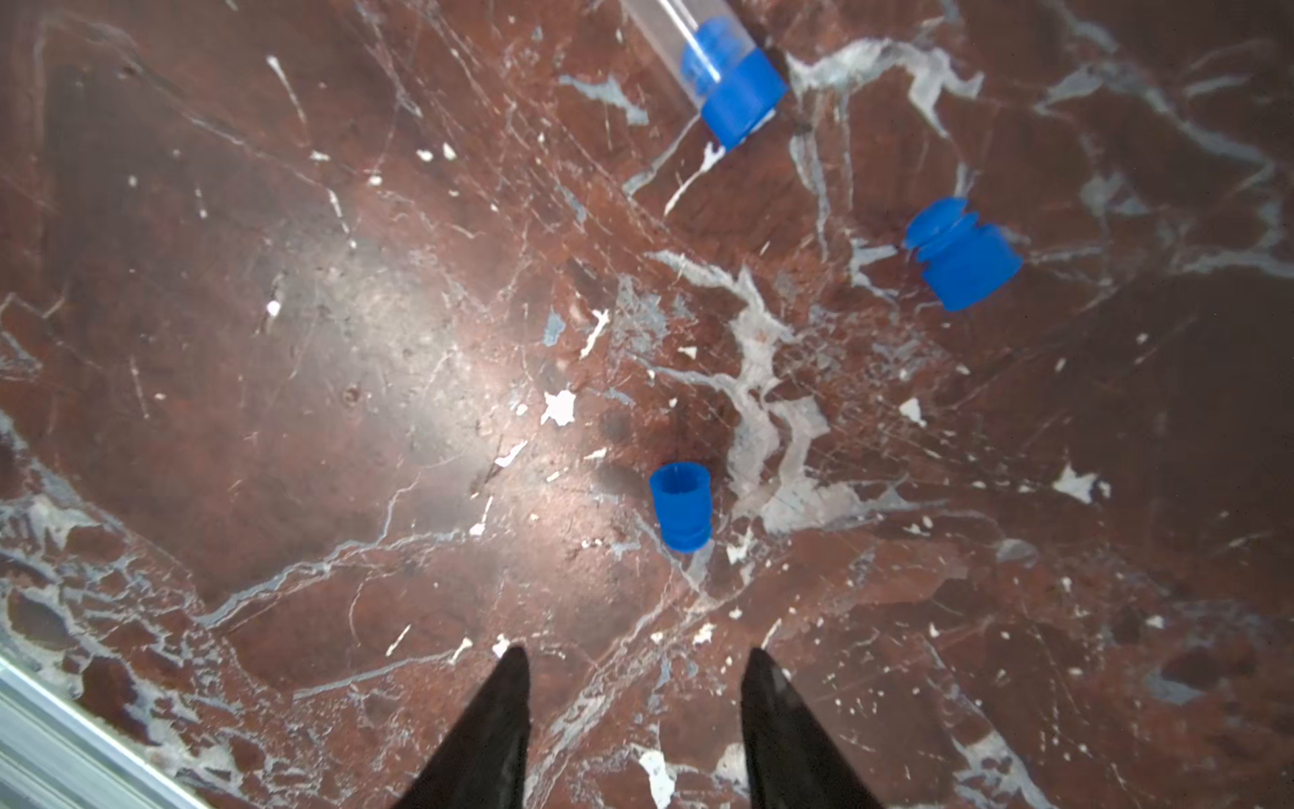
**Question:** Tell me how far into the scene the blue stopper at <680, 481> sits, measured from the camera. A rough figure will do.
**Answer:** About 12 cm

**Question:** Tell me how far into the scene the marble sits, measured from the camera. A rough figure will do.
**Answer:** About 12 cm

**Question:** So how far is the blue stopper at <680, 481> from the marble at <366, 226>? A rough figure will do.
**Answer:** About 10 cm

**Question:** teleop here, will the blue stopper at <680, 481> fit between the pads at 3 cm open? Yes or no?
**Answer:** Yes

